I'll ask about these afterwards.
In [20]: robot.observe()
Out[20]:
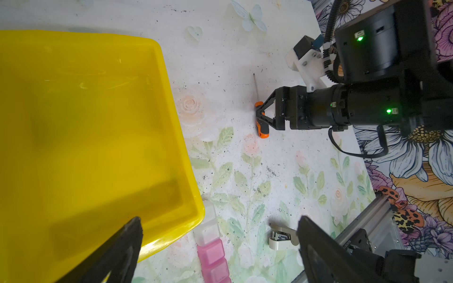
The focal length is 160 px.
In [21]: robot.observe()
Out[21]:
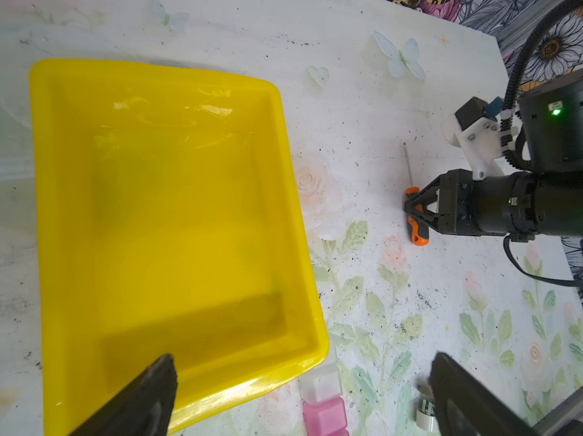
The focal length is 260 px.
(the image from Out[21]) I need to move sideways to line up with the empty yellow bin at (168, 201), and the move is 13.2 centimetres to the left.
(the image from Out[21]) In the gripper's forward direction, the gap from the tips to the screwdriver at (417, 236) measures 25.2 centimetres.
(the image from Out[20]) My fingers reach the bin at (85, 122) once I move 19.1 centimetres to the left, 0.3 centimetres up and 15.2 centimetres forward.
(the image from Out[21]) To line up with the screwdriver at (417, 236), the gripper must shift right.
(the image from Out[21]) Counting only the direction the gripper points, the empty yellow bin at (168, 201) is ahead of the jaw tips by 17.8 centimetres.
